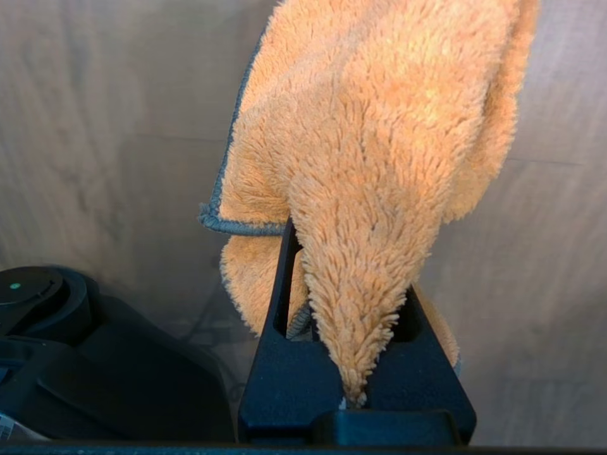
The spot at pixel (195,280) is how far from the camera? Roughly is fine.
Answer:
0.52 meters
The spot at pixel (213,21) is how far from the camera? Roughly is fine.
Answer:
0.39 meters
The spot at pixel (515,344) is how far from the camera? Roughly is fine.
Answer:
0.53 meters
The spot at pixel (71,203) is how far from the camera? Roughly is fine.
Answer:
0.48 meters
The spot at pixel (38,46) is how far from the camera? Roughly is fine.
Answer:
0.41 meters
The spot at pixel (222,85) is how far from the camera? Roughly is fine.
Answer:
0.42 meters
